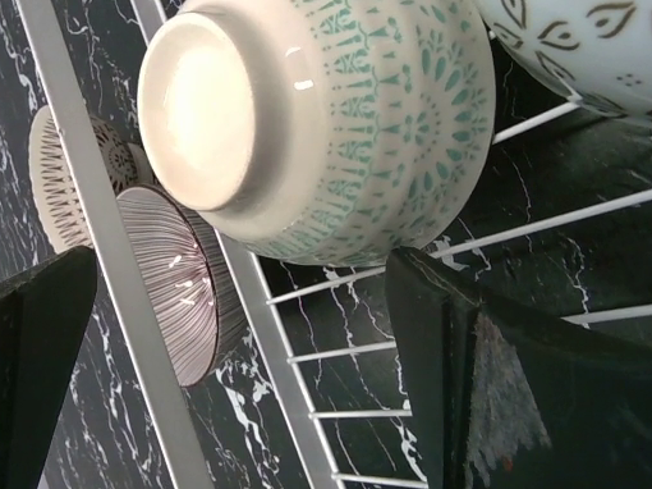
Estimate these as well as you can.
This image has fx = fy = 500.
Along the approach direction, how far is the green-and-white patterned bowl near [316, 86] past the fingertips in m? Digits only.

0.013

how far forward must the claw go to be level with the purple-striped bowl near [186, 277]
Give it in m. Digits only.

0.083

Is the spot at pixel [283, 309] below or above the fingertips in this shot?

Below

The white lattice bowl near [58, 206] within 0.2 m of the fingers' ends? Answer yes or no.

No

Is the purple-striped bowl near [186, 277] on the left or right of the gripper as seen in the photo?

left

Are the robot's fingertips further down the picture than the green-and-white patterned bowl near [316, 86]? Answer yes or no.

Yes

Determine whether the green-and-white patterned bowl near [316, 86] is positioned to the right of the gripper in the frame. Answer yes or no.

Yes

